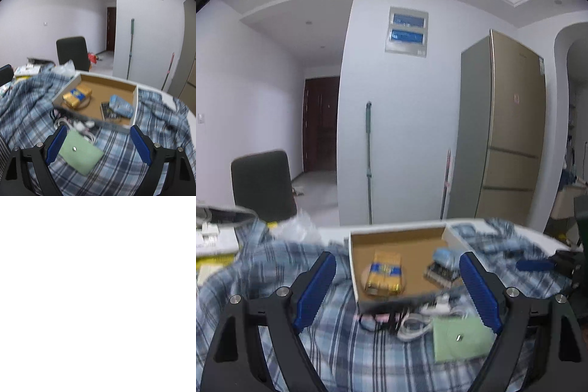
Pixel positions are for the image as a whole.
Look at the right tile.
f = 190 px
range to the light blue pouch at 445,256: 13 inches.
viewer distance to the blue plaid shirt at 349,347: 7 inches.
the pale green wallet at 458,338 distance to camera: 7 inches.
